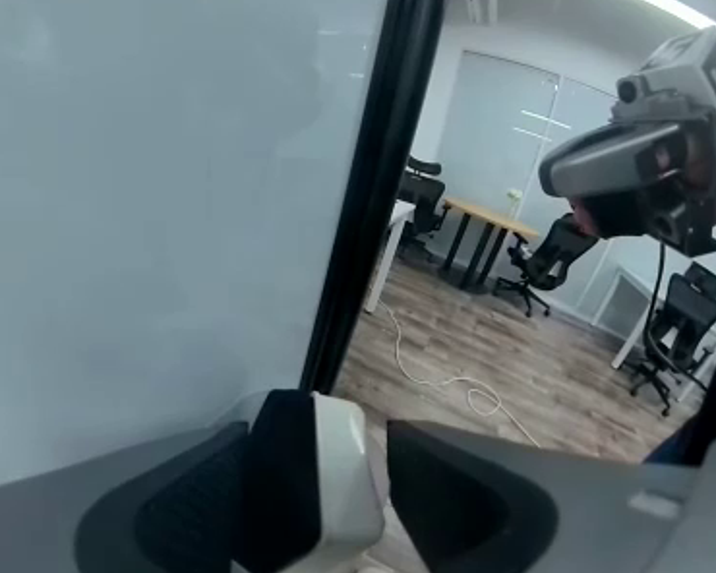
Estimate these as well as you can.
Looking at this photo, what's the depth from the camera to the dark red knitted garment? Not visible
